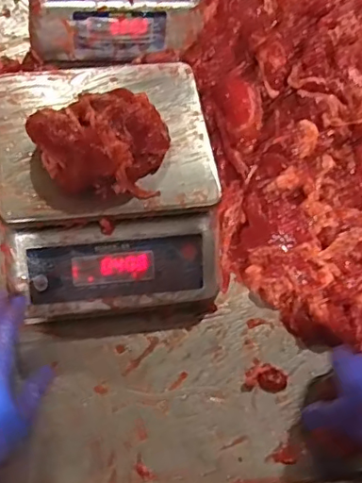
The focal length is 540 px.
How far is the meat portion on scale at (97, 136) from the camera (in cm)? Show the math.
Edge pixels: (27, 135), (170, 136)
Physical size ≈ 14.2 cm
Size in the image = √((170 - 27)² + (136 - 135)²) = 143 px
Distance = focal length × physical size / size in the image = 540 × 14.2 / 143 = 53.6 cm
